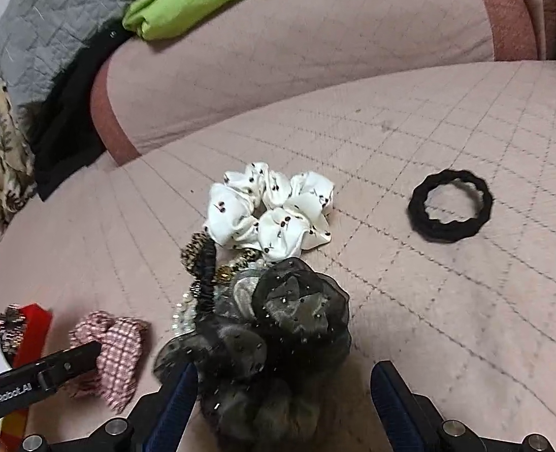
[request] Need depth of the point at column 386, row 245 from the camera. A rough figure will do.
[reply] approx. 19 centimetres
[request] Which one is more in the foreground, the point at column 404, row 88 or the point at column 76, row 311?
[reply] the point at column 76, row 311
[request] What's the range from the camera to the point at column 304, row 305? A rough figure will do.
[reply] approx. 13 centimetres
